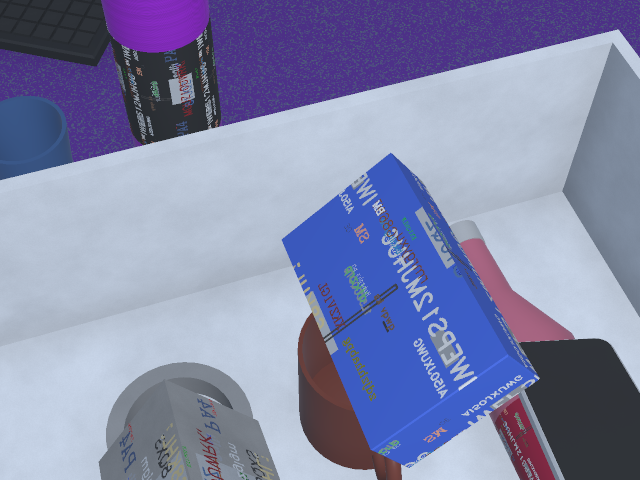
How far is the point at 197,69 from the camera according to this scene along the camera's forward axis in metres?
0.72

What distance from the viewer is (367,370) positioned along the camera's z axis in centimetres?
55.1

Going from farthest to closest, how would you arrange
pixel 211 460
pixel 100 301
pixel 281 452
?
pixel 100 301, pixel 281 452, pixel 211 460

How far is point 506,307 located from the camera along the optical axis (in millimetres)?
671

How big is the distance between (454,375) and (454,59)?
459 millimetres

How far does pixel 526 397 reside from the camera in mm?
590

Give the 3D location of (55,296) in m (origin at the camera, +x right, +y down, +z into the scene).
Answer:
(-0.190, 0.040, 0.695)

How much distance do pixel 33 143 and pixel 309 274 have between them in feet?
0.93

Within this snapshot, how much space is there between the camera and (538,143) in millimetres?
743

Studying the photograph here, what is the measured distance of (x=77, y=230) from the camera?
64.6 cm

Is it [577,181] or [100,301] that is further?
[577,181]

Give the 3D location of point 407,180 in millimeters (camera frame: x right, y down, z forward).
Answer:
(54, -36, 594)

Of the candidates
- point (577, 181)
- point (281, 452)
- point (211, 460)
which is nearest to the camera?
point (211, 460)

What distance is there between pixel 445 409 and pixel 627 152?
277mm

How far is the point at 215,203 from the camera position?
0.67 m

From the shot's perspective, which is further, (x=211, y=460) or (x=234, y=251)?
(x=234, y=251)

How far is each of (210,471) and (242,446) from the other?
0.05m

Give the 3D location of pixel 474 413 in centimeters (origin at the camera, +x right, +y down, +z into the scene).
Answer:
(8.5, 9.6, 53.5)

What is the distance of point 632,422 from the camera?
57.4 centimetres

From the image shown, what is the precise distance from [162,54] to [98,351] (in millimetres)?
223

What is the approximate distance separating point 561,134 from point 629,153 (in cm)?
6.6

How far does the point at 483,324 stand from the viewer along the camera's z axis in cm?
51.9

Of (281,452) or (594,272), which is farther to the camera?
(594,272)
